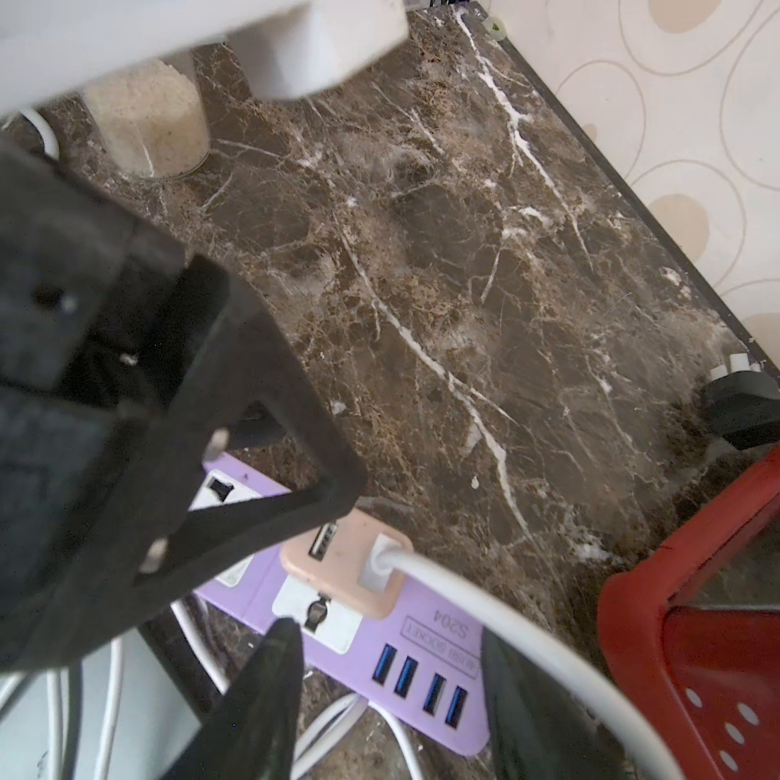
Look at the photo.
### Tell the distance of the fingers tips to the purple power strip. Use inches. Number only.
3.6

